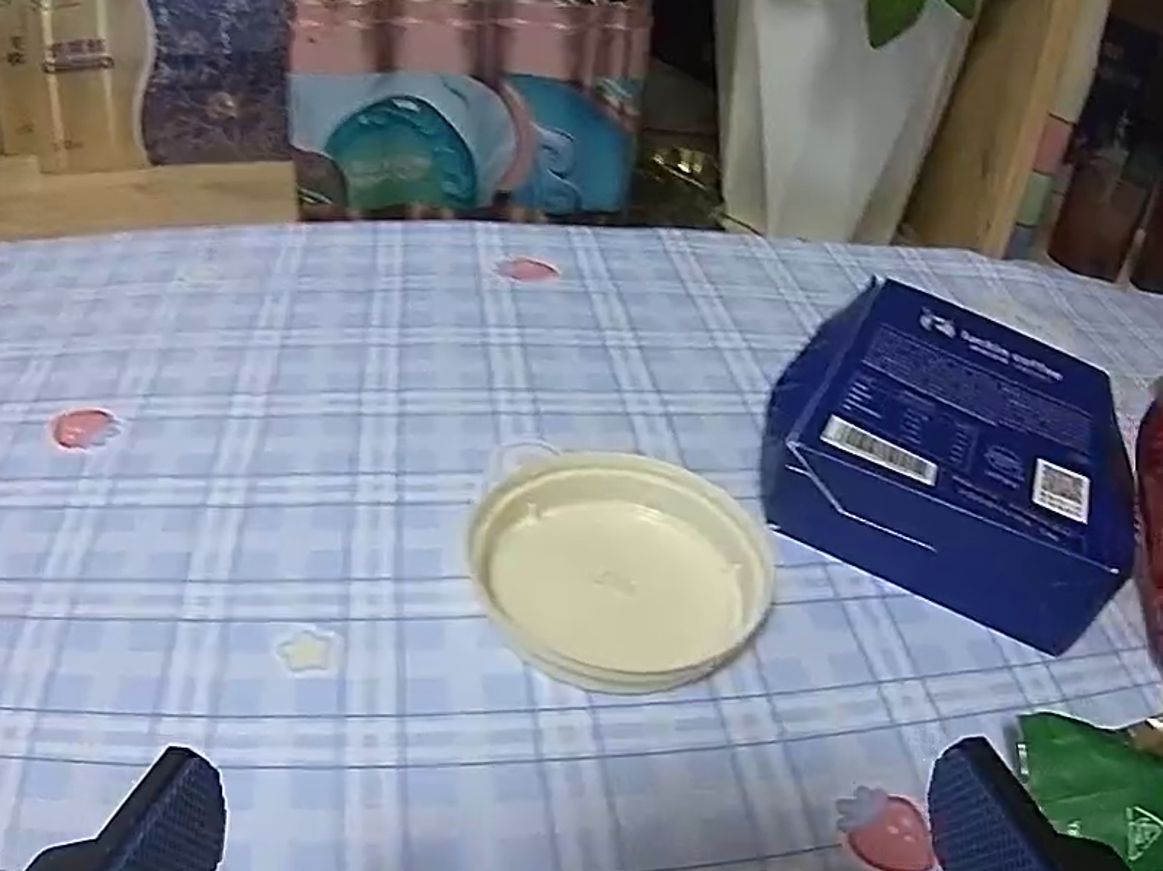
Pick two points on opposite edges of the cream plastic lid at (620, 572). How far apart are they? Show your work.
True size ≈ 9.2 cm
Endpoints: (471, 572), (773, 572)
Apparent size = 773 − 471 = 302 px
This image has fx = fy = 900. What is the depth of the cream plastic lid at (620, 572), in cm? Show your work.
Distance from the camera = focal length × true size ÷ apparent size = 900 × 9.2 ÷ 302 = 27.4 cm
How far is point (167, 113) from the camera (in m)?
0.568
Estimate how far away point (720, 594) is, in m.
0.274
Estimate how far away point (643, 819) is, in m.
0.214
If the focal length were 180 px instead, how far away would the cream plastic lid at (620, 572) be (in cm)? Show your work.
Distance from the camera = focal length × true size ÷ apparent size = 180 × 9.2 ÷ 302 = 5.5 cm
